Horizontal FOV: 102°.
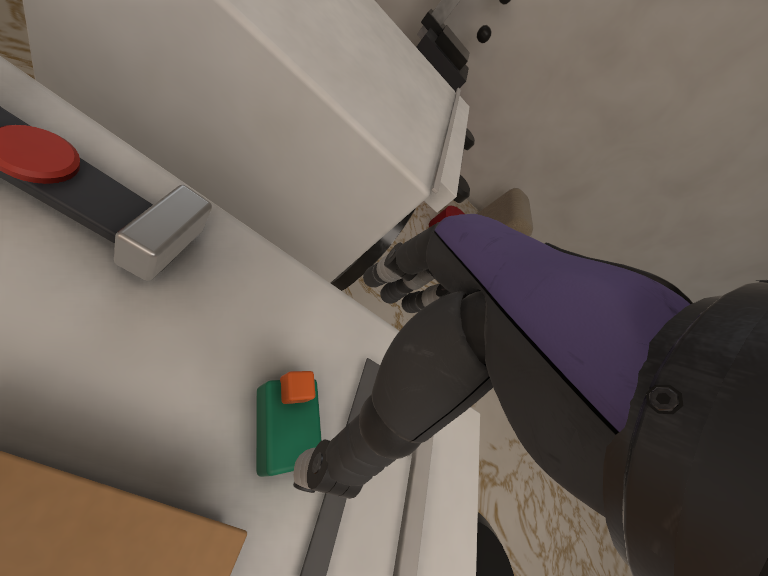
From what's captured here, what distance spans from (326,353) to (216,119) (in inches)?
21.94

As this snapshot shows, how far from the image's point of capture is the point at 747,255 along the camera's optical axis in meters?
2.576

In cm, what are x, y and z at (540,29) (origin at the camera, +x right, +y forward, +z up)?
(94.5, 188.9, 156.1)

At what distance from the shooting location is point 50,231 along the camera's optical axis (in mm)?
160

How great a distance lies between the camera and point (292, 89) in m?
0.502

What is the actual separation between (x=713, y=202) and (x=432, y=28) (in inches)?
95.34

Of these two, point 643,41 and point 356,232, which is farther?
point 643,41

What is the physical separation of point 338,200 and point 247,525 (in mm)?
563

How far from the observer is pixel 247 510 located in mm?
161

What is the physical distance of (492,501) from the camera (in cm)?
144.7

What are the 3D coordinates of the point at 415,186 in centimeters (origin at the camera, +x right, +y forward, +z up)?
(5.8, 57.4, 18.6)

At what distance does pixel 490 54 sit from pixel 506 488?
8.364 ft

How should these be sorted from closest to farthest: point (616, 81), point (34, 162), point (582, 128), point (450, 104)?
point (34, 162) < point (450, 104) < point (616, 81) < point (582, 128)

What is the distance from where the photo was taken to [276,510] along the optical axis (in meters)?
0.169

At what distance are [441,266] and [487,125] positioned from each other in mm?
2633

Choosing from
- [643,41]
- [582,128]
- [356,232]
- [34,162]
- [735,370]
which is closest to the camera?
[735,370]

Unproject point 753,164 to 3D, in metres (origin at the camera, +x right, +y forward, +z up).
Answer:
(2.511, 2.126, 0.839)

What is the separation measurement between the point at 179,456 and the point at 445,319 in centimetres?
15.5

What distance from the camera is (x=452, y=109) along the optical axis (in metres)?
0.850

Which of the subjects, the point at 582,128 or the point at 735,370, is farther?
the point at 582,128

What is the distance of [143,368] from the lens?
16.0cm

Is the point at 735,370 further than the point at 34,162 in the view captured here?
No

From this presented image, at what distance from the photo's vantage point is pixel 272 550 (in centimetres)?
16.0
